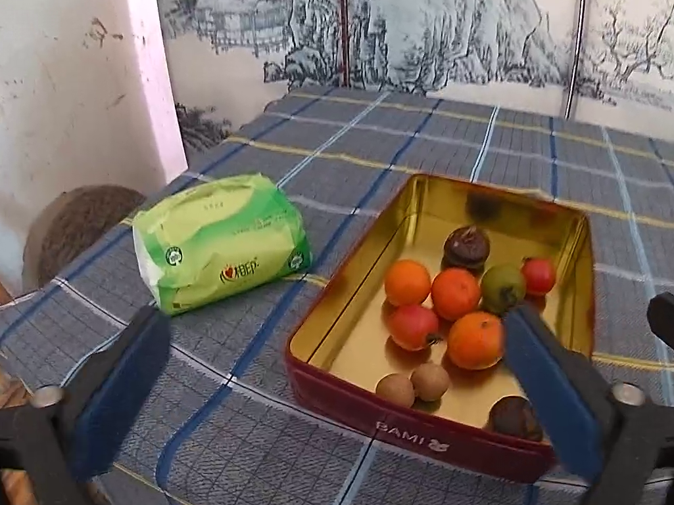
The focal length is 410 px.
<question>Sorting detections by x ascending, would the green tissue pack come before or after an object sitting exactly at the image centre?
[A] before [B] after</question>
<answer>[A] before</answer>
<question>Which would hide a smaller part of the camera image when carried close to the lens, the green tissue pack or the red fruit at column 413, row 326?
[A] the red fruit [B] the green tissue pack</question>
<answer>[A] the red fruit</answer>
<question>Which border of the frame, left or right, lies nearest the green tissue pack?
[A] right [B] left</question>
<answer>[B] left</answer>
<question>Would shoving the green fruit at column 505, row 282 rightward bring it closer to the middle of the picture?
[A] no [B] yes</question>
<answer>[A] no</answer>
